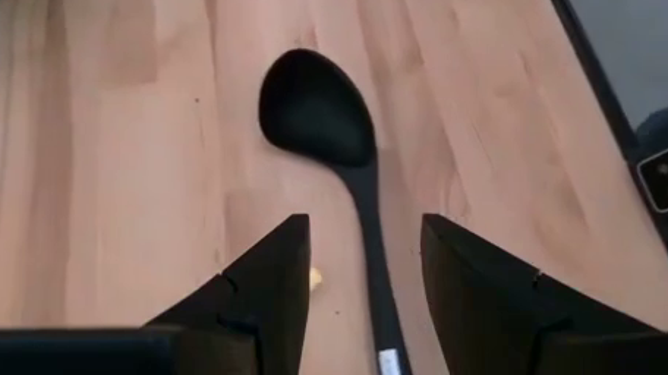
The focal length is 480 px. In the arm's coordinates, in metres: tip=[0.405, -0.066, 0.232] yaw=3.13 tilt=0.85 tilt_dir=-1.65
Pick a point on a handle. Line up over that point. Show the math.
Handle: at (361, 179)
Spot straight below the gripper: (315, 355)
Error right in the picture ≈ 0.033 m
Error up in the picture ≈ 0.123 m
Picture right, in the arm's axes = (cos(yaw), sin(yaw)) = (cos(3.13), sin(3.13)) = (-1.000, 0.012)
Picture up, in the arm's axes = (-sin(yaw), cos(yaw)) = (-0.012, -1.000)
Move = error right * picture right + error up * picture up = 0.033 * (-1.000, 0.012) + 0.123 * (-0.012, -1.000) = (-0.034, -0.123) m
Goal = tip + move = (0.405, -0.066) + (-0.034, -0.123) = (0.371, -0.189) m
Distance to move = sqrt((-0.034)^2 + (-0.123)^2) = 0.128 m
Lined up already (within 0.02 m)? 0.128 >= 0.02, so no
